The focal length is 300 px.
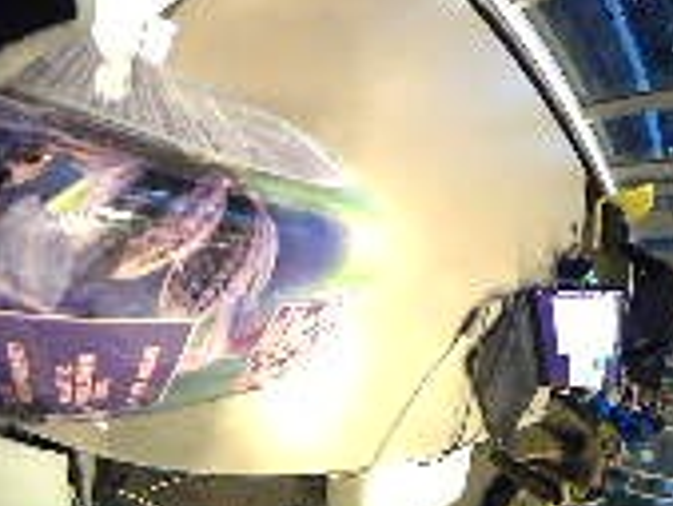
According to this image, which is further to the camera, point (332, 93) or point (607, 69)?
point (607, 69)

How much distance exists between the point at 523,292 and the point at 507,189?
0.799 ft

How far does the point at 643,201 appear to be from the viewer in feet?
4.674

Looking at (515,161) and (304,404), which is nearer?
(304,404)

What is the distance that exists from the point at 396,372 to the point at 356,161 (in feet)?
1.036

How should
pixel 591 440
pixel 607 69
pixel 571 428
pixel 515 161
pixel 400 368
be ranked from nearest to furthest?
pixel 400 368 < pixel 515 161 < pixel 591 440 < pixel 571 428 < pixel 607 69

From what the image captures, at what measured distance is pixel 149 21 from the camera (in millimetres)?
232

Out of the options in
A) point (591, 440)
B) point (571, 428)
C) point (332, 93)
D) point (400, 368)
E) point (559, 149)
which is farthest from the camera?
point (571, 428)

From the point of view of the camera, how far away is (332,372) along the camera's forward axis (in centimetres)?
38.3

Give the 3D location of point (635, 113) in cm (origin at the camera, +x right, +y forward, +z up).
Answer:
(252.2, 159.0, 116.6)

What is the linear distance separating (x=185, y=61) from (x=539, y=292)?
2.508 ft

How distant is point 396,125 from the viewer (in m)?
0.413

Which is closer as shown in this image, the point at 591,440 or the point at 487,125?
the point at 487,125

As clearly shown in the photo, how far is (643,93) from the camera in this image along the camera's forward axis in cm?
135.3

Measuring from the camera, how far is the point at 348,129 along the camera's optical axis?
0.375 metres

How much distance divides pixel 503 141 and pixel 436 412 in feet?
1.878

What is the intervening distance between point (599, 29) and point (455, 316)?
229.1 cm

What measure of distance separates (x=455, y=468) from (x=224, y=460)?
1220 millimetres

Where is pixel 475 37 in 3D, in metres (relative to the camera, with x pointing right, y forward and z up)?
(0.288, 0.503, 0.464)

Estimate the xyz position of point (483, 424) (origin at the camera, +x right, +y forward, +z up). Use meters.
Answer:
(0.316, 0.574, -0.395)

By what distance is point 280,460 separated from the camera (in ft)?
1.142

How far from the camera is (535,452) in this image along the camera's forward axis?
109.3cm

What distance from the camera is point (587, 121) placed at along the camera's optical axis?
184.8 cm
